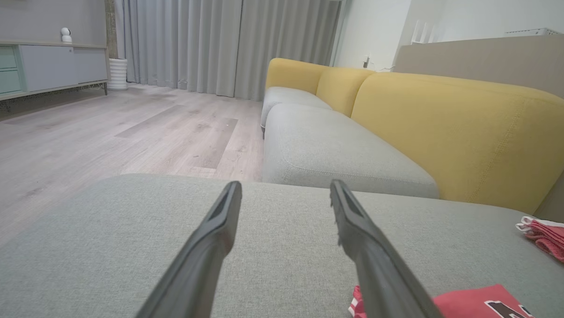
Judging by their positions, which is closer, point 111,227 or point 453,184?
point 111,227

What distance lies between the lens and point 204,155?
57.37 inches

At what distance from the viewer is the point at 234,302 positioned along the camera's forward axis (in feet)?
0.730

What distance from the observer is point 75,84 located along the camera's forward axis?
80.49 inches

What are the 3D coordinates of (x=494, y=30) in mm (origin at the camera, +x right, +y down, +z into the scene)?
(1221, -741, 1265)

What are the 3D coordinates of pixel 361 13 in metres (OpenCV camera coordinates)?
(0.891, -1.626, 2.574)

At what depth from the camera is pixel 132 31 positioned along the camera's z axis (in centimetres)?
330.0

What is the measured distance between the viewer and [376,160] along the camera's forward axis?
77.4 cm

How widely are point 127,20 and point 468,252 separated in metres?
4.373

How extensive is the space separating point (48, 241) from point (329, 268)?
349 millimetres

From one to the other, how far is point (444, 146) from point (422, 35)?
137.4 centimetres

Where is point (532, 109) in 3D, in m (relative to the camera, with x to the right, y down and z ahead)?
(0.698, -0.139, 0.599)

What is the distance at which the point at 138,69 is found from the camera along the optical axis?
350.8 cm

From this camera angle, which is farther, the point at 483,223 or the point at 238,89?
the point at 238,89

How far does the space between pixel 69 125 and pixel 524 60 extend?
254.7cm

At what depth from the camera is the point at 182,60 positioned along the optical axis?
3.511 metres

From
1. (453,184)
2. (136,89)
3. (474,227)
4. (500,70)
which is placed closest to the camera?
(474,227)

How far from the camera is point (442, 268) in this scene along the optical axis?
29.9 cm

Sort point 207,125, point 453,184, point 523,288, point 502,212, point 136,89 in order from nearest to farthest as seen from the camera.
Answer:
1. point 523,288
2. point 502,212
3. point 453,184
4. point 207,125
5. point 136,89

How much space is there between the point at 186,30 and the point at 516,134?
12.716ft

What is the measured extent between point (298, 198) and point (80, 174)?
1.154 meters

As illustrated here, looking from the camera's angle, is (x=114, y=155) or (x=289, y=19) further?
(x=289, y=19)

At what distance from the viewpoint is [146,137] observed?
158.2cm
